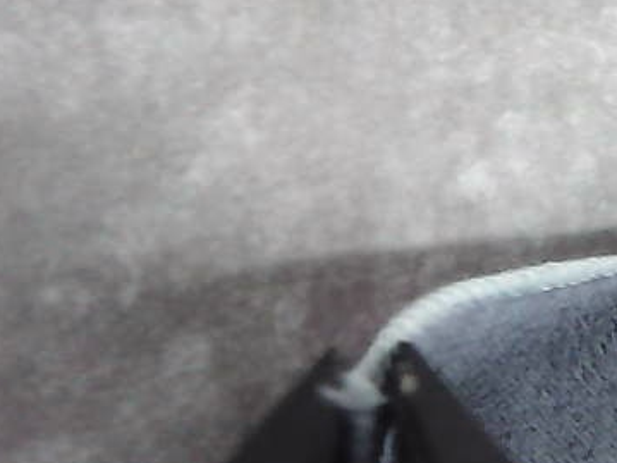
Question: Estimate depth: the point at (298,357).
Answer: 0.142 metres from the camera.

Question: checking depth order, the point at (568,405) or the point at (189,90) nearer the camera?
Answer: The point at (189,90) is closer to the camera.

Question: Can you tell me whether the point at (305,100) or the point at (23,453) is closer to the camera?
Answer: The point at (23,453), by the look of it.

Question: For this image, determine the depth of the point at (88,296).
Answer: Approximately 0.126 metres.

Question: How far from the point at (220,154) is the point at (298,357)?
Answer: My estimate is 0.039 metres.

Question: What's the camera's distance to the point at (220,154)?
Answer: The point at (220,154) sits about 0.138 metres away.

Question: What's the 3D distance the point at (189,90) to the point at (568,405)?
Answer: ~0.104 metres

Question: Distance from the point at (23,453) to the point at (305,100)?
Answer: That's roughly 0.075 metres.

